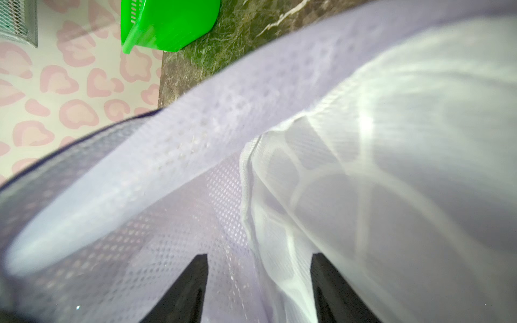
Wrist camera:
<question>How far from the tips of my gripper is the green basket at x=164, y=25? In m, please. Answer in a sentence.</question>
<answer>The green basket at x=164, y=25 sits 0.289 meters from the gripper's fingertips.</answer>
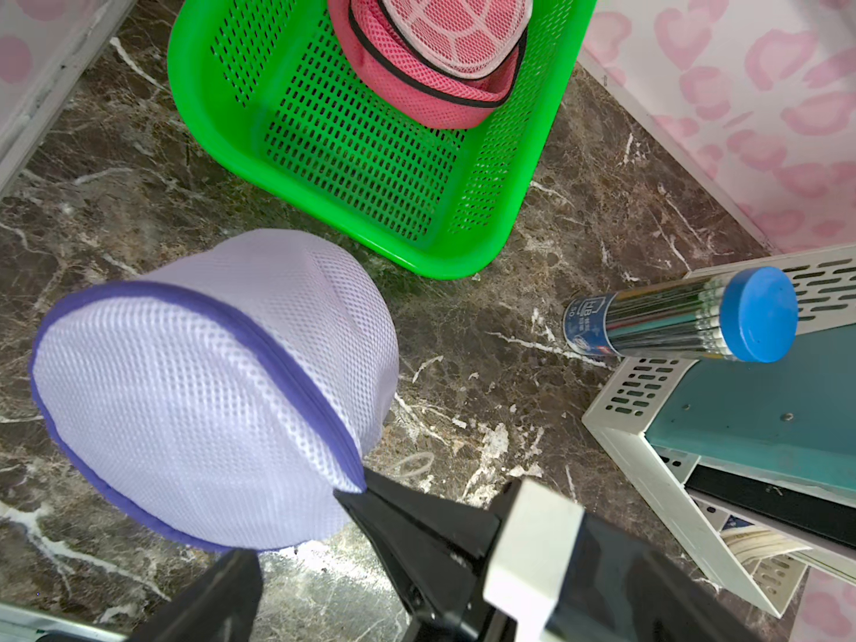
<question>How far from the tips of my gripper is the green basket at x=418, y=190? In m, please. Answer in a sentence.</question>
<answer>The green basket at x=418, y=190 sits 0.371 meters from the gripper's fingertips.</answer>
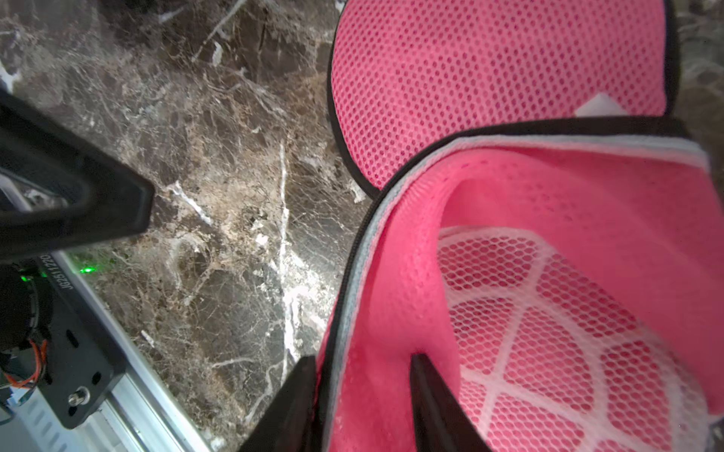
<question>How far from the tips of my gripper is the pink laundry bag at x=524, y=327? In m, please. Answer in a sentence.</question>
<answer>The pink laundry bag at x=524, y=327 sits 0.091 meters from the gripper's fingertips.</answer>
